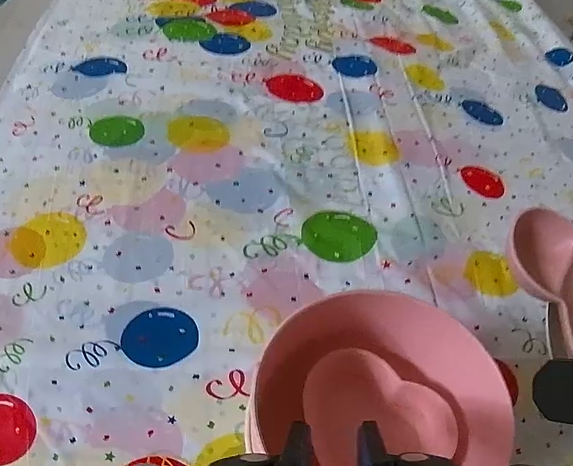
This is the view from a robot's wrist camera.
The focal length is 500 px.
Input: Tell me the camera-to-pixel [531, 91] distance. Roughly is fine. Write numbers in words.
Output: fifty-three centimetres
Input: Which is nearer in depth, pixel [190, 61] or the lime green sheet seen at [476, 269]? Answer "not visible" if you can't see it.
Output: not visible
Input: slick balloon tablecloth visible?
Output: yes
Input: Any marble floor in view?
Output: no
